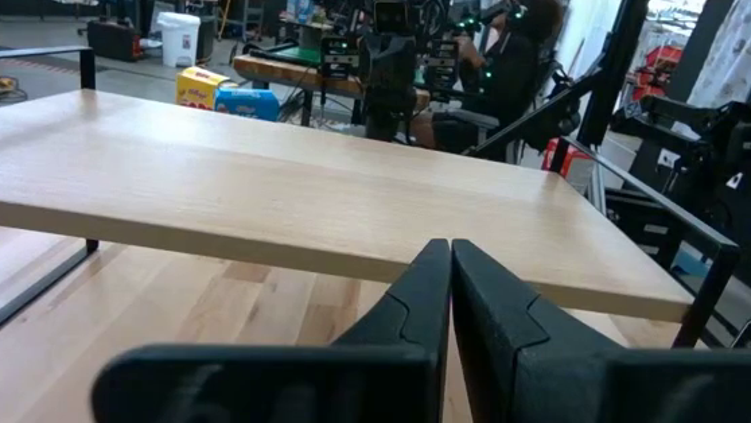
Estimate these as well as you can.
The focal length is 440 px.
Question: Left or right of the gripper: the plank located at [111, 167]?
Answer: I'd say left.

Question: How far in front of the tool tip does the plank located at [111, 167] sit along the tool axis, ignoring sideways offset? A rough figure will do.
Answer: That'd be 0.11 m.

